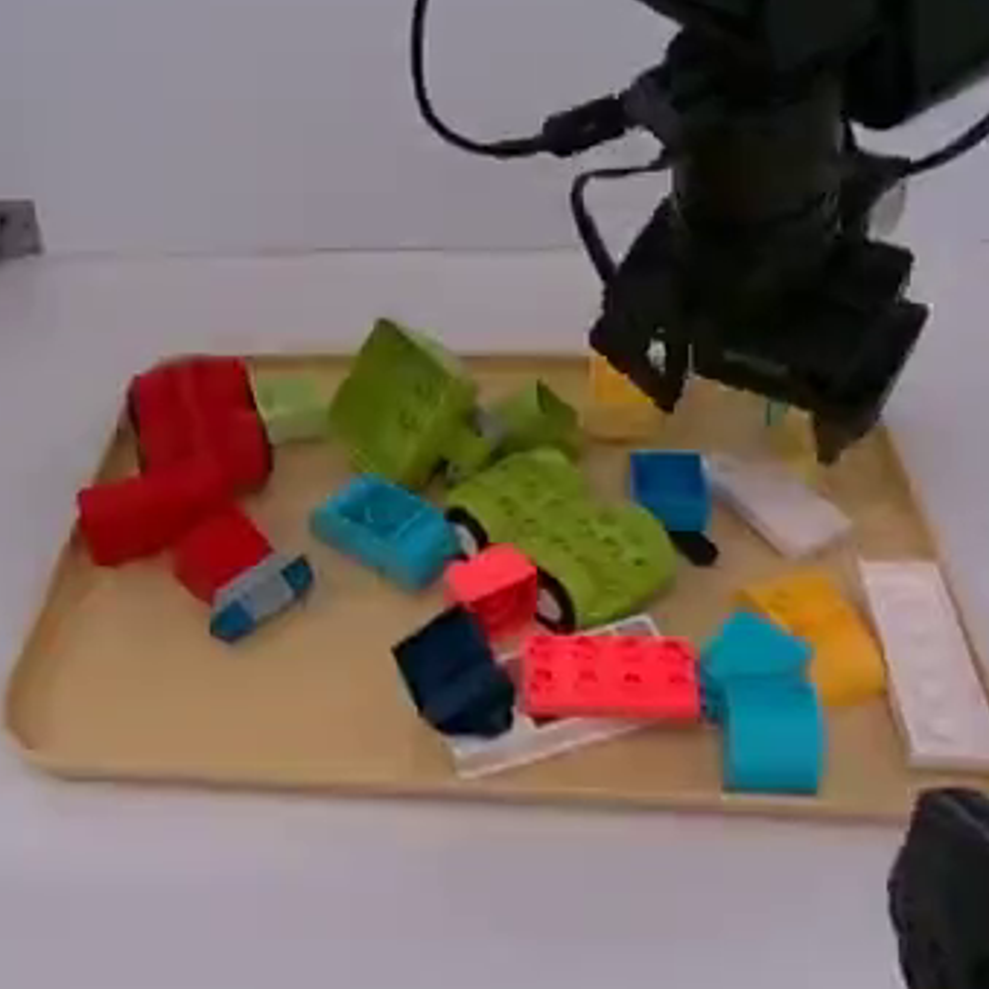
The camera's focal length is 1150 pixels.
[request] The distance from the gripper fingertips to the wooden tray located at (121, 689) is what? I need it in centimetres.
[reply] Around 38.3 cm.
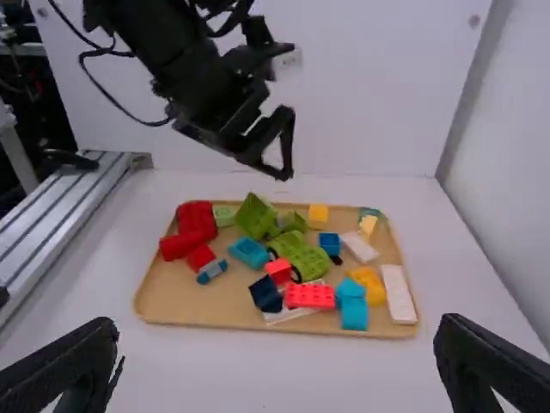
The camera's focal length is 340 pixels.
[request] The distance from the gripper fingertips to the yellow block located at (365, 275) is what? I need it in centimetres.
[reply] Around 40.8 cm.
